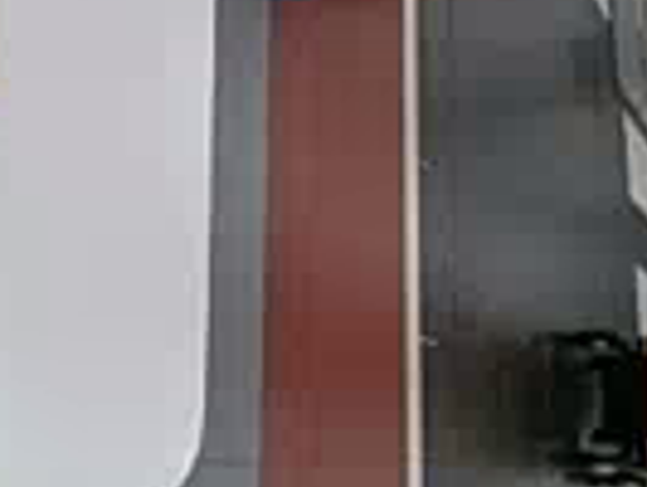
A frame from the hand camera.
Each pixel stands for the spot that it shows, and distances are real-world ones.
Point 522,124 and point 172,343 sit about 402.4 cm from each other.
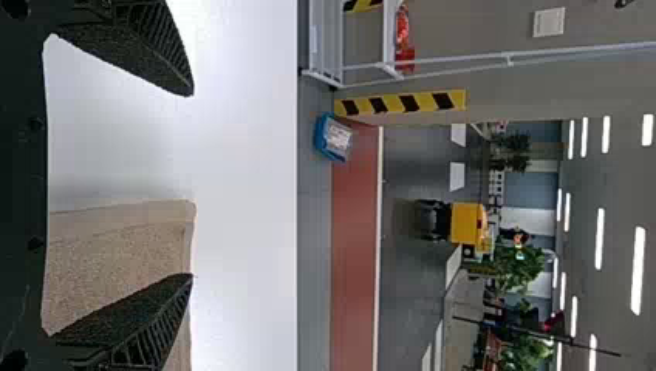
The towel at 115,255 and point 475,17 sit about 195.8 cm from each other.
